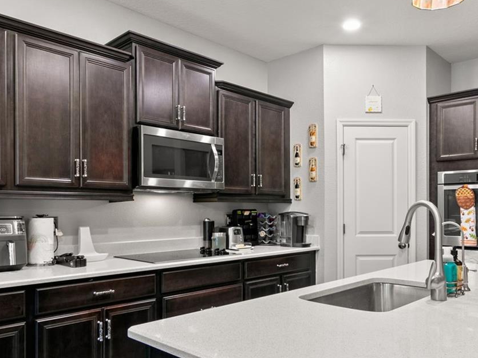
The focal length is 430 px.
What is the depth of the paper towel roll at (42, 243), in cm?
265.2
